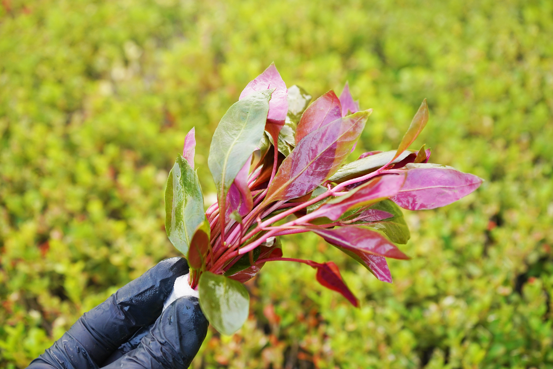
What's the camera depth reading for the wet leaf located at column 237, row 141? Reply in plain English. The depth of the wet leaf located at column 237, row 141 is 0.192 metres.
What is the true 3D distance from the wet leaf located at column 237, row 141 to the spot at column 181, row 305? Reply in plain English. The real-world distance between the wet leaf located at column 237, row 141 and the spot at column 181, row 305 is approximately 0.079 metres.
What's the depth of the purple leaf located at column 316, row 157 in this frame? Reply in plain English. The distance between the camera and the purple leaf located at column 316, row 157 comes out to 0.194 metres.
For the log: distance between the purple leaf located at column 316, row 157 and the spot at column 172, row 188? Reply in plain English. Going straight from the purple leaf located at column 316, row 157 to the spot at column 172, row 188 covers 0.065 metres.
Estimate how far from the lens the spot at column 181, row 305 is. Reply in plain English. In camera coordinates, the spot at column 181, row 305 has a depth of 0.207 metres.
So is the aquatic plant cutting located at column 295, row 192 further from the camera than 0.28 metres, would you say? No
